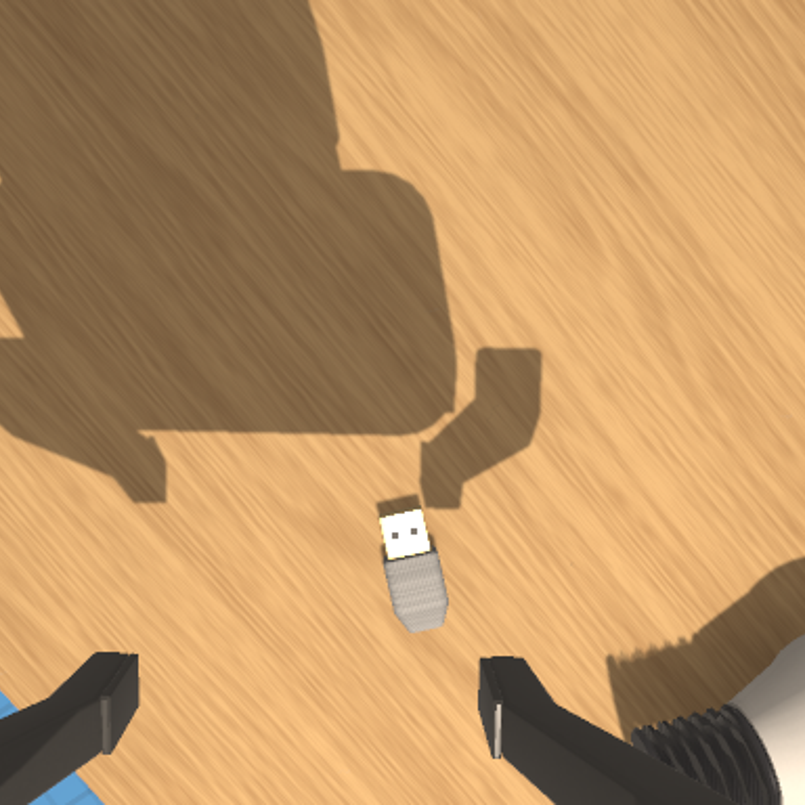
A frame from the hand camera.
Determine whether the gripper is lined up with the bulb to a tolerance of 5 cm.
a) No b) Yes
a)

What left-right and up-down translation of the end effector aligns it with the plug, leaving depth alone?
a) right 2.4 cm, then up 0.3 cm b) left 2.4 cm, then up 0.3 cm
a)

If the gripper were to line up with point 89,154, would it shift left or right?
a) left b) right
a)

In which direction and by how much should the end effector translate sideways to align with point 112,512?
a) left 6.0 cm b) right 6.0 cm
a)

